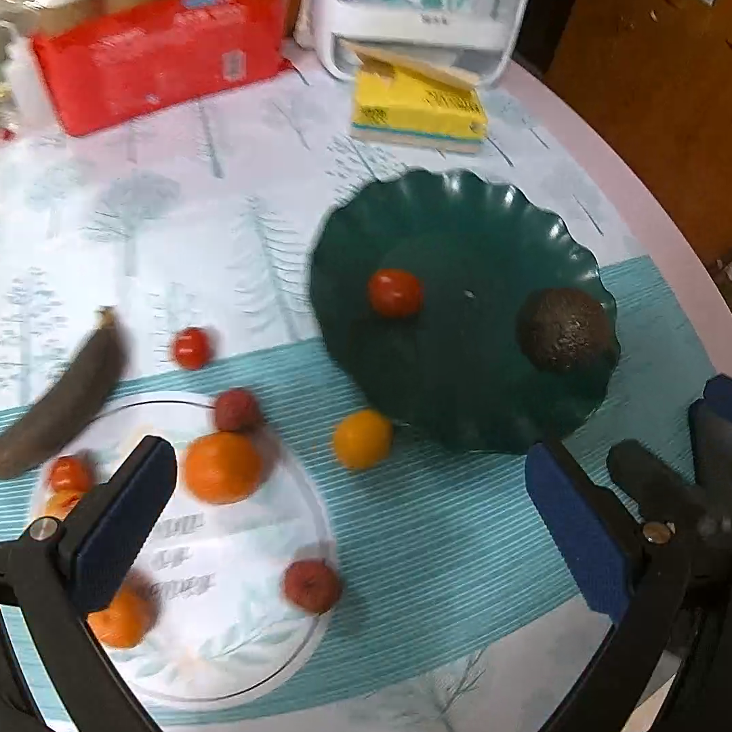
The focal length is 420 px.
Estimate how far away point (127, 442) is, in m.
0.23
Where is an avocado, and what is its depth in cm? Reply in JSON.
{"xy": [560, 327], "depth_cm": 23.5}
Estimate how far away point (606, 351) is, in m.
0.24
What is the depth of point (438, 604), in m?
0.20
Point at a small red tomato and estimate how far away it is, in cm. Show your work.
Location: (395, 293)
Edges: (368, 293), (422, 293)
Span in the image = 422 − 368 = 54 px
True span ≈ 3.5 cm
Depth = focal length × true span ÷ span in the image = 420 × 3.5 ÷ 54 = 27.2 cm
